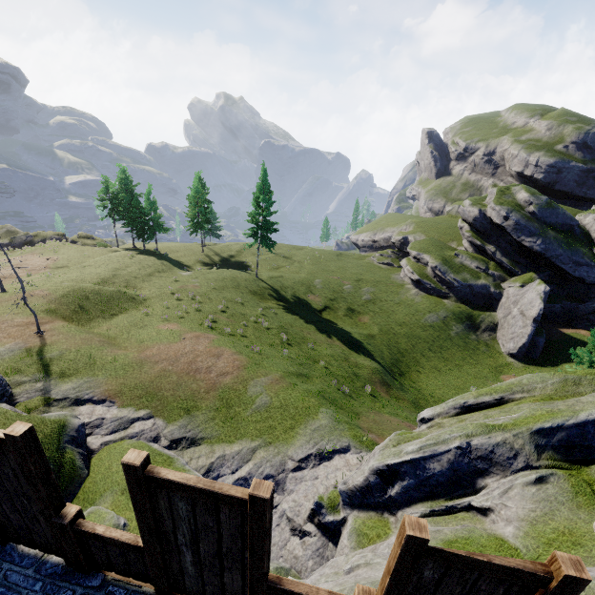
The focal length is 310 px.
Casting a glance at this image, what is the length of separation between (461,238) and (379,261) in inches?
546

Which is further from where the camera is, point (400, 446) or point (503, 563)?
point (400, 446)

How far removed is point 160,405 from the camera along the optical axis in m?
18.5

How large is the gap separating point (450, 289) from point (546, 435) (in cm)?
3878

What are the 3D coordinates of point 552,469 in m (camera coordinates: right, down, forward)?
(6.64, 4.49, 7.85)

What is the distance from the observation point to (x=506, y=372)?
33.9m

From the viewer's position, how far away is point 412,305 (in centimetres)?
4281

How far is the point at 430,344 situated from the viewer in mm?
37398

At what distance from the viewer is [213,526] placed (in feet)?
8.28

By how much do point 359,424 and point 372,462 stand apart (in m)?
7.89

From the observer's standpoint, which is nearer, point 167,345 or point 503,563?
point 503,563

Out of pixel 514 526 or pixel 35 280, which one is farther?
pixel 35 280

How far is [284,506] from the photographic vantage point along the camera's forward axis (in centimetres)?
1386

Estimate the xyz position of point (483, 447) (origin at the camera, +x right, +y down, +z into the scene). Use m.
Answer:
(5.51, 4.45, 8.94)

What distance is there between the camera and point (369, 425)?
19.3m

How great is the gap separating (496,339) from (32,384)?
45918 mm

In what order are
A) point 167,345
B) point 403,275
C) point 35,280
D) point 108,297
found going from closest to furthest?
1. point 167,345
2. point 108,297
3. point 35,280
4. point 403,275

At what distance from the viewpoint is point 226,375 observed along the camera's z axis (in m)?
20.7

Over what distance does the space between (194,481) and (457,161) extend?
84.3 metres

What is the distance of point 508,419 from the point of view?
9.29m

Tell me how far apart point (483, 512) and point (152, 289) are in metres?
36.0

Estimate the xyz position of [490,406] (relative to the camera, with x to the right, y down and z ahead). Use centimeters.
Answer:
(679, 384, 1063)

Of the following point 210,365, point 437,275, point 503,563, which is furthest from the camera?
point 437,275
